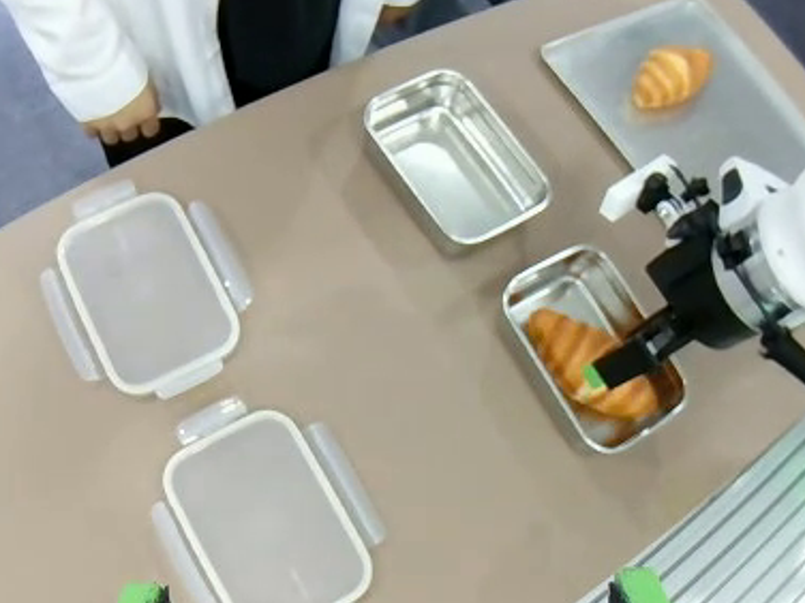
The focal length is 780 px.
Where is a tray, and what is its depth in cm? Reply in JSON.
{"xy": [741, 114], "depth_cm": 88.9}
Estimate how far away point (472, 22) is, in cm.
85.6
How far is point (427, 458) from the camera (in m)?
0.701
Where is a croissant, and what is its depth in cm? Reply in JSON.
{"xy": [675, 71], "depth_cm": 83.0}
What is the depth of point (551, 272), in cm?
74.2
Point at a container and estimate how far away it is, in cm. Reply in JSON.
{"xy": [469, 182], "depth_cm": 78.8}
